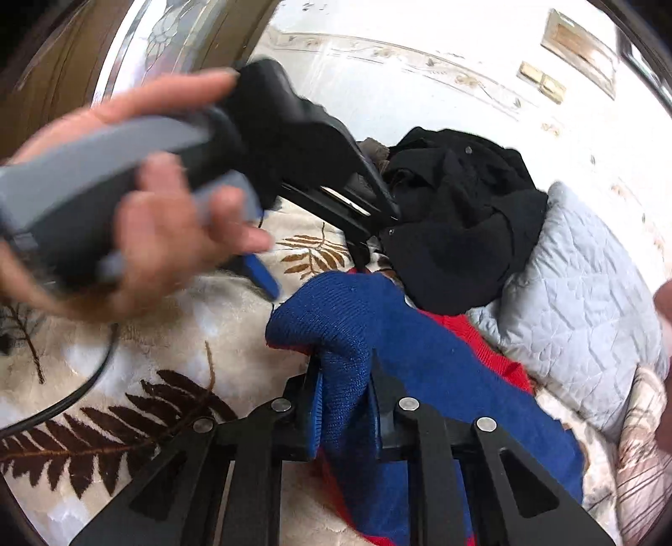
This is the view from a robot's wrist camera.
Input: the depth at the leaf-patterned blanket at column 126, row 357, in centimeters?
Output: 11 centimeters
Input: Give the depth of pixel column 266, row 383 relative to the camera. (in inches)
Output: 6 inches
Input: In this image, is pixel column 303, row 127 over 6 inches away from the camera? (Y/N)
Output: N
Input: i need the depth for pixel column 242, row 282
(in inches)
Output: 9 inches
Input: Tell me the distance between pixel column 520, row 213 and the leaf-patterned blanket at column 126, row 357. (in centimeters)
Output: 53 centimeters
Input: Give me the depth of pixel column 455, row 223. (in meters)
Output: 0.36 meters
